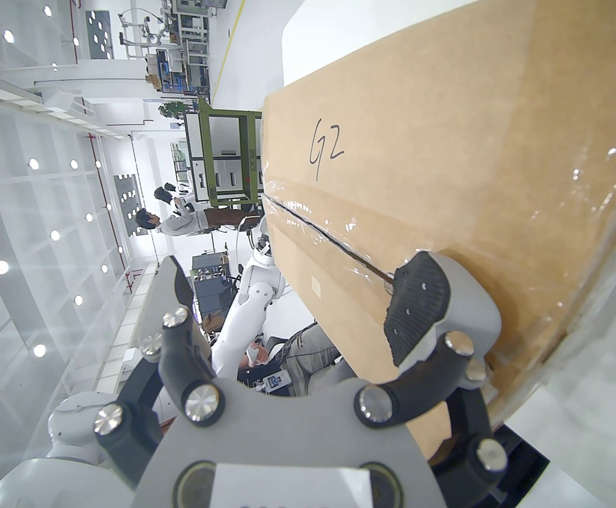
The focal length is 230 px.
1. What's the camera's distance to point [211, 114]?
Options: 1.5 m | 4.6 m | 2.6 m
1.5 m
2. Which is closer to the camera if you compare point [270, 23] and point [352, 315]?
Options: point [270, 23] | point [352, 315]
point [352, 315]
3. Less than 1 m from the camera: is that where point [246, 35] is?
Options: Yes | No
No
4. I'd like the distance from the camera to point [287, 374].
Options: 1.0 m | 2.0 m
1.0 m
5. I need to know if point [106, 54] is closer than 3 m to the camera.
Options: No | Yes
No
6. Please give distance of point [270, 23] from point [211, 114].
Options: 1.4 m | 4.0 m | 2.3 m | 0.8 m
1.4 m
